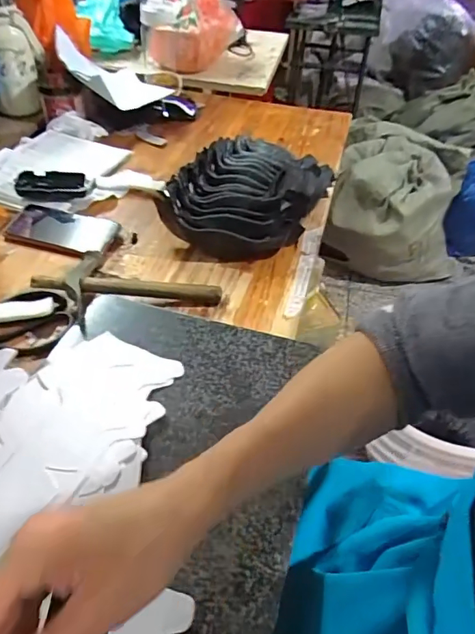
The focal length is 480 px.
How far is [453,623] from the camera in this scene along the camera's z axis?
0.237m

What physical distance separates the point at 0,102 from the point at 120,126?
262mm

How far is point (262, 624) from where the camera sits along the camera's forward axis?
350 millimetres

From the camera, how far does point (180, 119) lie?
1094 mm

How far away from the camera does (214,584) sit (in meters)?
0.367

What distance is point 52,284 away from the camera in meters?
0.608

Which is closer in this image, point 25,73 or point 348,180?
point 25,73

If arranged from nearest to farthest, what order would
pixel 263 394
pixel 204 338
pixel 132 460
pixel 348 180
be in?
1. pixel 132 460
2. pixel 263 394
3. pixel 204 338
4. pixel 348 180

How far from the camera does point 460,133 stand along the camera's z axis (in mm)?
2271

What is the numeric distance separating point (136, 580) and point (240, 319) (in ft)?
1.321

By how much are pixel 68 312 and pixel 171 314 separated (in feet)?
0.444

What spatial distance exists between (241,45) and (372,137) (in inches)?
32.45

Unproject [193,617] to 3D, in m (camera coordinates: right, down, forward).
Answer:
(-0.032, 0.219, 0.348)

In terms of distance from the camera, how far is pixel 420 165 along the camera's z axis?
5.529ft

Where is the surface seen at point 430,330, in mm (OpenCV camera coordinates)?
(130, 9, 321)

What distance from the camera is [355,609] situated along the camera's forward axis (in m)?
0.377

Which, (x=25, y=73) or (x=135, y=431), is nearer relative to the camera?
(x=135, y=431)

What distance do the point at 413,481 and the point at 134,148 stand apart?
0.793 m

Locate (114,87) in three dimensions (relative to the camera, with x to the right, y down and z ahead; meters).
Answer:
(-0.317, -0.590, 1.221)

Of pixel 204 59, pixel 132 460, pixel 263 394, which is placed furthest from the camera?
pixel 204 59

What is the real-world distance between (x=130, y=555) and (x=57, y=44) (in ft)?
4.112

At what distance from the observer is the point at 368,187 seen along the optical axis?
1.615m

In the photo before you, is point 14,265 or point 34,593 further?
point 14,265
